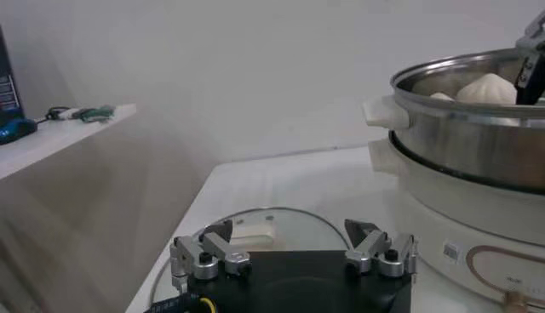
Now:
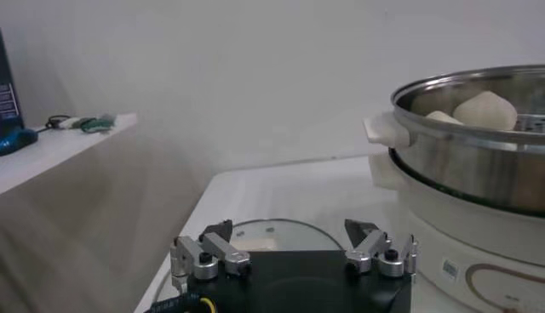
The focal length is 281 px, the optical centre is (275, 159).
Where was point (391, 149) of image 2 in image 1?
[391, 132]
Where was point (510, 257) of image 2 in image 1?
[511, 237]
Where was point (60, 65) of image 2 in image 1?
[59, 56]
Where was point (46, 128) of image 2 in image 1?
[46, 119]
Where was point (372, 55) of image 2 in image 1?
[373, 42]
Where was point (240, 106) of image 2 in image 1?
[240, 96]
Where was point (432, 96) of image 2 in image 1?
[433, 80]
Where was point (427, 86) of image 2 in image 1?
[428, 70]
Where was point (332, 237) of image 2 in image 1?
[333, 225]
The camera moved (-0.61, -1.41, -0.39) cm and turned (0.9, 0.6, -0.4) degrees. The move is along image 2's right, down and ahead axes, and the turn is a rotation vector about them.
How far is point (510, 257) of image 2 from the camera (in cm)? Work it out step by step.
In image 1: (511, 237)
Lens distortion: small
Without the rotation = (511, 237) rotated by (-0.9, -0.6, 0.4) degrees = (507, 243)
Shift in y = 243 − 257 = -14 px
Pixels from centre = 243 − 159 = 84 px
Depth = (focal length × move down − pixels from centre × move ahead) ÷ shift = (281 × (-1.41) − 84 × (-0.39)) ÷ (-14) = (-396.21 − (-32.76)) ÷ (-14) = -363.45 ÷ (-14) = 26.0 cm
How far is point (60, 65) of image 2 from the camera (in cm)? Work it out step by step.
In image 1: (59, 56)
Lens distortion: small
Without the rotation = (59, 56) rotated by (-0.9, -0.6, 0.4) degrees = (56, 59)
Shift in y = 59 − 65 = -6 px, too small to triangulate
Depth by eye ≈ 68.1 cm
